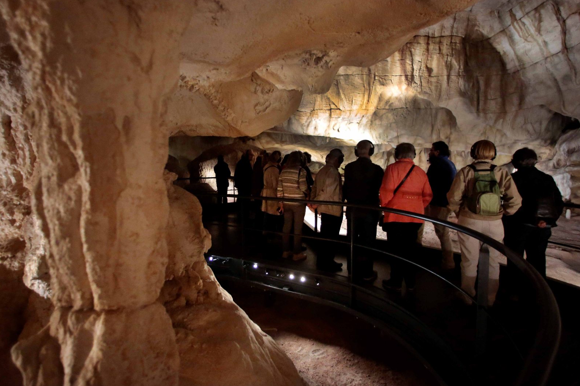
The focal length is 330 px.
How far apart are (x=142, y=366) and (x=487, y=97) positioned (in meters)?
7.98

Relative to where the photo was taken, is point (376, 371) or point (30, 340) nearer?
point (30, 340)

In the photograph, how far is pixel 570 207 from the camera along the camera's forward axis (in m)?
3.20

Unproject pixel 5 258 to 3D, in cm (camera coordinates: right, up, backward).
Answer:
(-155, -35, -177)

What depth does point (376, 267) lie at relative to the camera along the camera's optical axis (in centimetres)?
423

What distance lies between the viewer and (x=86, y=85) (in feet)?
3.71

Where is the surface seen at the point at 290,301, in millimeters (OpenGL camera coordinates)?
(11, -1605, -4910)

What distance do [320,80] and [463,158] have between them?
25.3 feet

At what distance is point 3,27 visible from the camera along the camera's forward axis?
1.34 metres

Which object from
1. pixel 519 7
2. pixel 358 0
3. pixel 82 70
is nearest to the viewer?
pixel 82 70

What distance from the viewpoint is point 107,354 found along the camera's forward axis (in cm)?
134

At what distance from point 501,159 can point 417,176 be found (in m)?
7.73

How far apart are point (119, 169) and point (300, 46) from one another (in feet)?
6.28

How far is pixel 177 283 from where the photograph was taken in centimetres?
233

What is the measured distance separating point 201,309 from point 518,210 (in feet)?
9.98

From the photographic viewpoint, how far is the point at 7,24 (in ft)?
3.45

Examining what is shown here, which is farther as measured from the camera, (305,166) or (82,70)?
(305,166)

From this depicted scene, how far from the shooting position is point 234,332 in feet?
7.19

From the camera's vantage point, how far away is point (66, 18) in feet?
3.44

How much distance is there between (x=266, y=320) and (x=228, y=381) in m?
2.65

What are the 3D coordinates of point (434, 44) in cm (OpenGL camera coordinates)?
(297, 308, -671)

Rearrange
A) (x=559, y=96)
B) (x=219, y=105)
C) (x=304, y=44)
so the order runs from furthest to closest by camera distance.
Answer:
(x=559, y=96)
(x=219, y=105)
(x=304, y=44)
